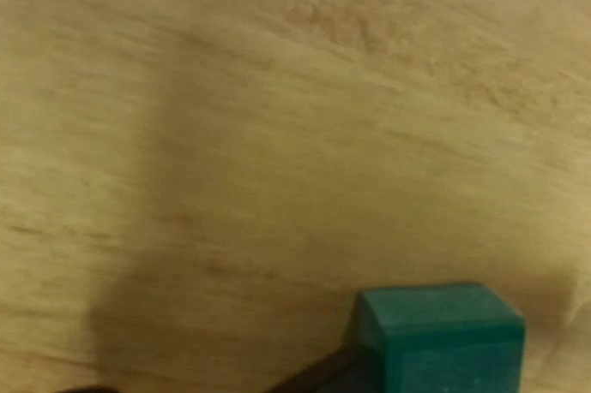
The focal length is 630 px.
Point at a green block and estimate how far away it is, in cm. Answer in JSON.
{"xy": [453, 383], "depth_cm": 13.8}
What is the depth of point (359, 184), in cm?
14.3
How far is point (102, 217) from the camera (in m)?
0.131
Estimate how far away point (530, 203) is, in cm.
15.5
